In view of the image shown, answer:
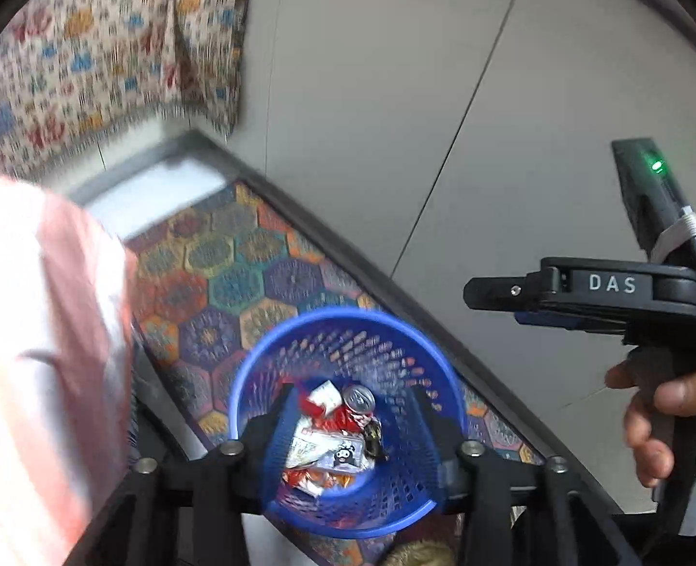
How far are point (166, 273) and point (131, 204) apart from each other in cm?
33.8

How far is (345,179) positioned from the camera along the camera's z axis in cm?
54.1

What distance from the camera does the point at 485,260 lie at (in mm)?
424

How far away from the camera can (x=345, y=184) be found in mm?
549

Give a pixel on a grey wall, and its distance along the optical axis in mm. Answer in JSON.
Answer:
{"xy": [405, 98], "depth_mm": 363}

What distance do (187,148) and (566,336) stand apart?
1.208 m

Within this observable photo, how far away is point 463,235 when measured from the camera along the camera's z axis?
1.415ft

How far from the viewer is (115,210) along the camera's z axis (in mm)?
698

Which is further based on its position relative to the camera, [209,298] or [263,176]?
[263,176]

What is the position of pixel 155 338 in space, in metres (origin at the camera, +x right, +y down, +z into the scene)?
(-0.413, 0.110, 0.535)

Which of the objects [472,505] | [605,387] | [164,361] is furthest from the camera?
[164,361]

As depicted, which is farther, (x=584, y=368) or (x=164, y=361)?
(x=164, y=361)

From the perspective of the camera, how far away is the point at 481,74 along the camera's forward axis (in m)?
0.270

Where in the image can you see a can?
[360, 400]

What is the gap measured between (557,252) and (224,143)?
2.897ft

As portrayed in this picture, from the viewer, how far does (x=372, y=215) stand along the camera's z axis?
548 mm

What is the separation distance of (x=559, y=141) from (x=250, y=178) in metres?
0.774

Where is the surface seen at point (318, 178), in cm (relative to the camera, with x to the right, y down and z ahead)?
(-6.2, -21.8, 59.4)

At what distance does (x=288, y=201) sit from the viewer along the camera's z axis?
73.1cm

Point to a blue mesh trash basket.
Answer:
(407, 338)
